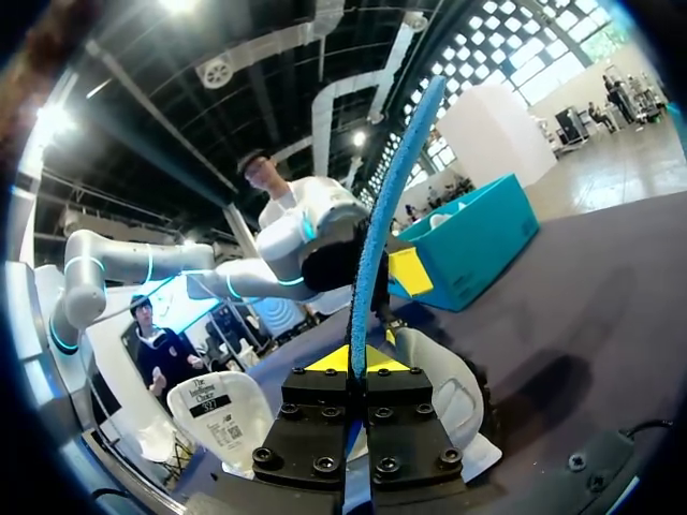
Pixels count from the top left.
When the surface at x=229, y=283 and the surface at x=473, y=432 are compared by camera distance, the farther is the surface at x=229, y=283.
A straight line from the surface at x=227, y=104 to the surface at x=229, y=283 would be 202 inches long.
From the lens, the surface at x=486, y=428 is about 5 inches away.
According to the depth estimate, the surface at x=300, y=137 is 229 inches from the camera.
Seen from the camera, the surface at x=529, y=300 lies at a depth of 9 inches.
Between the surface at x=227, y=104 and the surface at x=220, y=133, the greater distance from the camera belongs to the surface at x=220, y=133.
